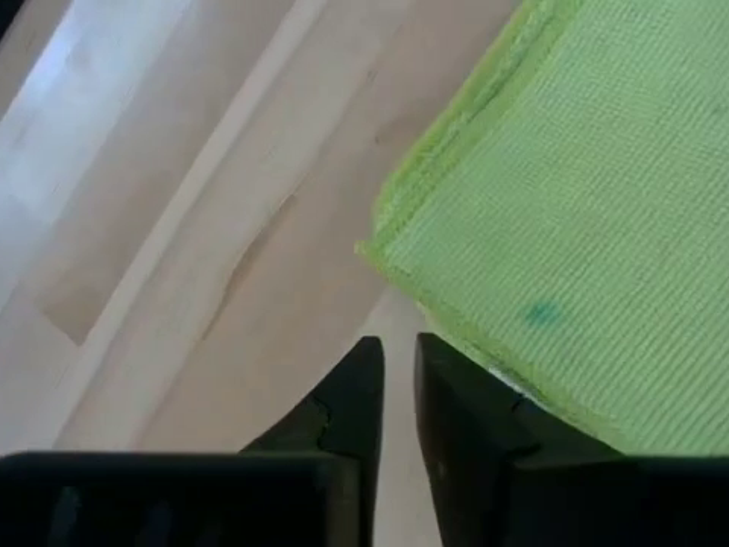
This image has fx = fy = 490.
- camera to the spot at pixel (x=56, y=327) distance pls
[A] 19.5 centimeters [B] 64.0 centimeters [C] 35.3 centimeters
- [A]
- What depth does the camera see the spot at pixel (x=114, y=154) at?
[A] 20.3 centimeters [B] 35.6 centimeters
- [A]
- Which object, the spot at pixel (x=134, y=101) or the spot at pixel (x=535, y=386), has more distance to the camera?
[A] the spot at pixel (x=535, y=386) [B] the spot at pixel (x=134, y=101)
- [B]
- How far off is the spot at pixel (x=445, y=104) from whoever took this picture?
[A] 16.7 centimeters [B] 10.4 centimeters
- [A]
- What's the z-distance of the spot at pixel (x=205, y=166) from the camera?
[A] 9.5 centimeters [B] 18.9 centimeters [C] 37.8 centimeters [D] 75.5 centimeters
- [B]
